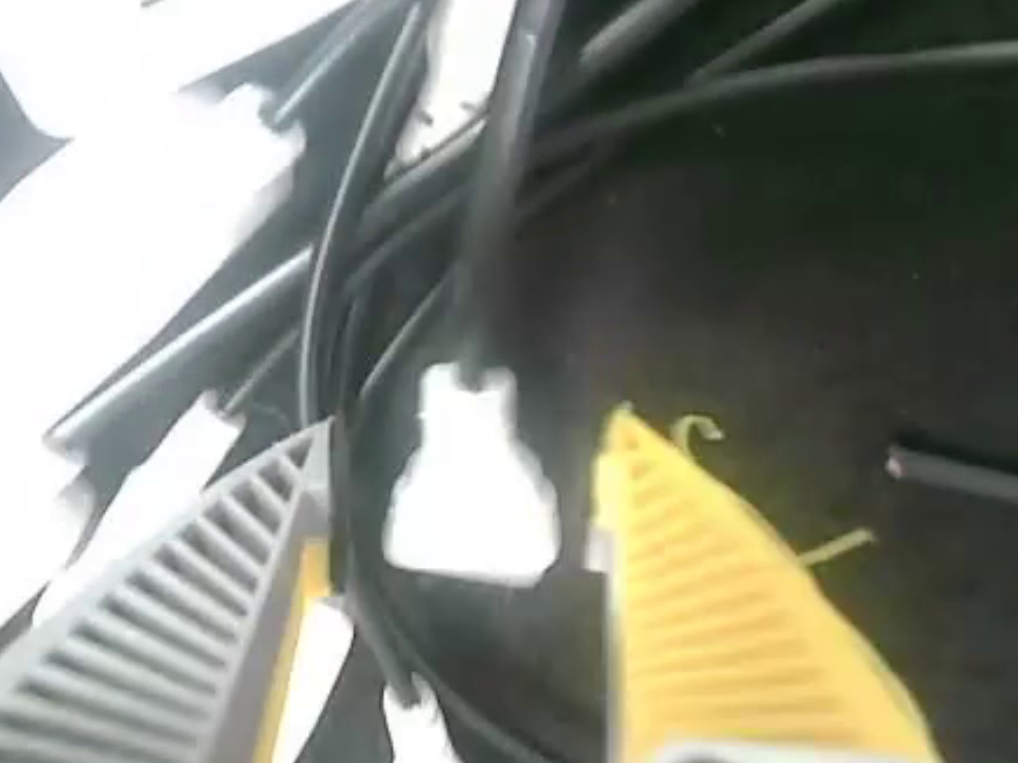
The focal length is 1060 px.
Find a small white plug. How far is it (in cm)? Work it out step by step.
Position in the image: (471, 509)
Endpoints: (465, 578), (499, 370)
Apparent size = √((499 − 465)² + (578 − 370)²) = 211 px
Real size ≈ 2.9 cm
Depth = focal length × real size / apparent size = 1060 × 2.9 / 211 = 14.6 cm
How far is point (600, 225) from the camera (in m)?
0.14
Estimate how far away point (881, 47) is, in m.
0.13
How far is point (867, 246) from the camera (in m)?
0.14
